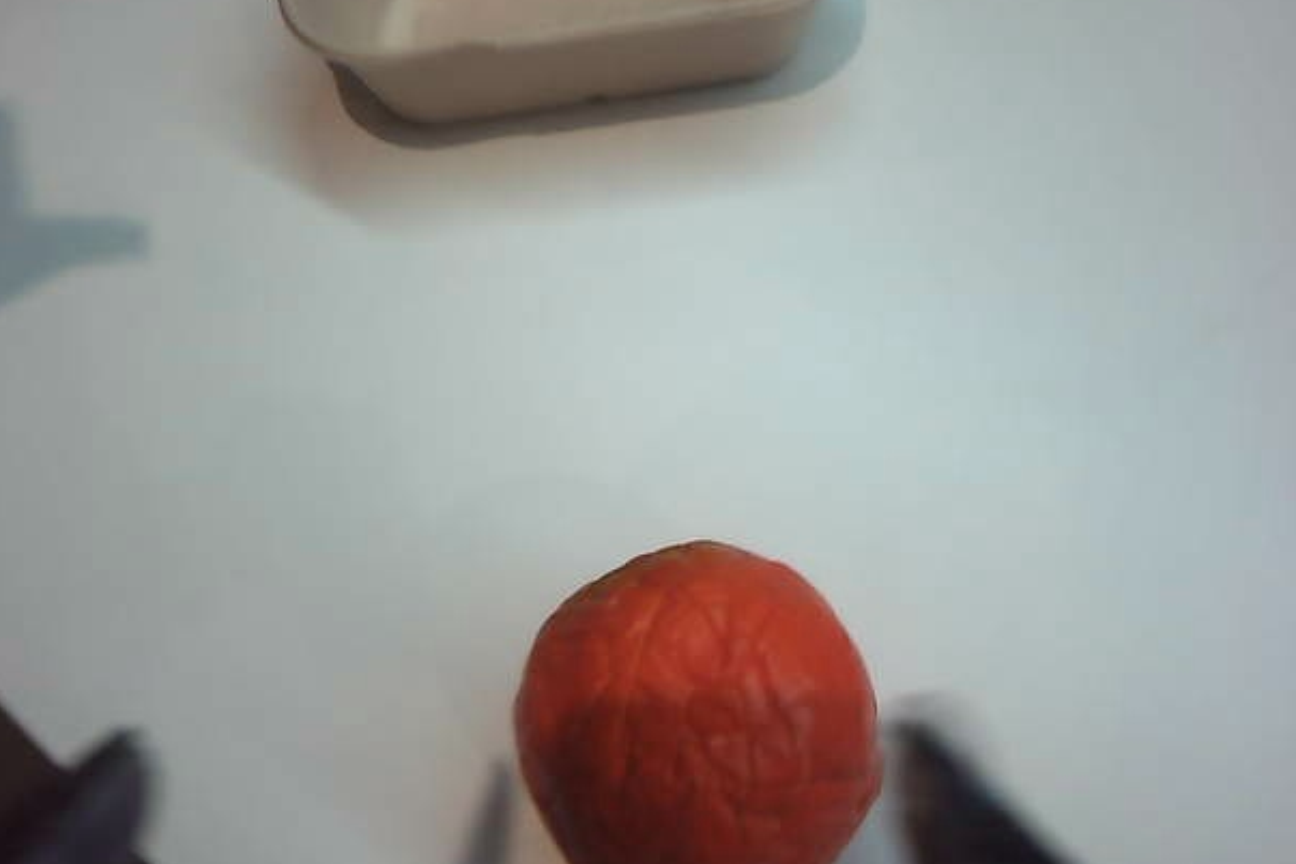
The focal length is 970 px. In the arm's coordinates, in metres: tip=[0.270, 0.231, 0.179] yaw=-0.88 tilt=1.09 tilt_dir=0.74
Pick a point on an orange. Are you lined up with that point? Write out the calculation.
Orange: pixel (699, 708)
Going straight down, the gripper lands at: (622, 835)
Error right in the image ≈ 0.015 m
Error up in the image ≈ 0.020 m
Image right, in the arm's axes = (cos(yaw), sin(yaw)) = (cos(-0.88), sin(-0.88)) = (0.637, -0.771)
Image up, in the arm's axes = (-sin(yaw), cos(yaw)) = (0.771, 0.637)
Move = error right · image right + error up · image up = 0.015 · (0.637, -0.771) + 0.020 · (0.771, 0.637) = (0.025, 0.001) m
Target = tip + move = (0.270, 0.231) + (0.025, 0.001) = (0.295, 0.232) m
Distance to move = √(0.025² + 0.001²) = 0.025 m
Lined up (within 0.02 m)? 0.025 ≥ 0.02, so no
